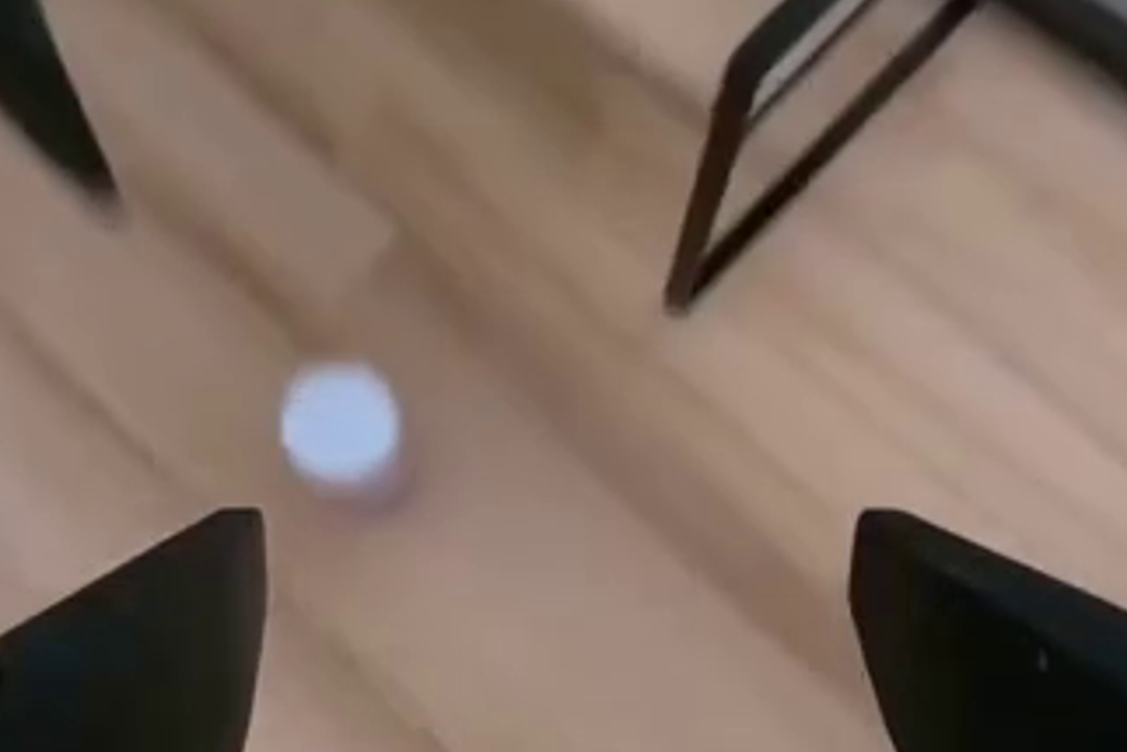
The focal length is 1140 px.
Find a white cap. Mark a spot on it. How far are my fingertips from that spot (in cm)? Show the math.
Where the fingertips would meet: pixel (575, 550), depth ≈ 10.9 cm
White cap: pixel (341, 424), depth ≈ 37.2 cm
Ahead = object depth − fingertip depth = 37.2 − 10.9 = 26.3 cm
Right of the fingertips ≈ -5.1 cm
Down from the fingertips ≈ 0.4 cm
Distance = √(ahead² + right² + down²) = √(26.3² + (-5.1)² + 0.4²) = 26.8 cm
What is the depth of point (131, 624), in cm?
7.8
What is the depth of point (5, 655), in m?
0.074
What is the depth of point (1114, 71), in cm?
47.5
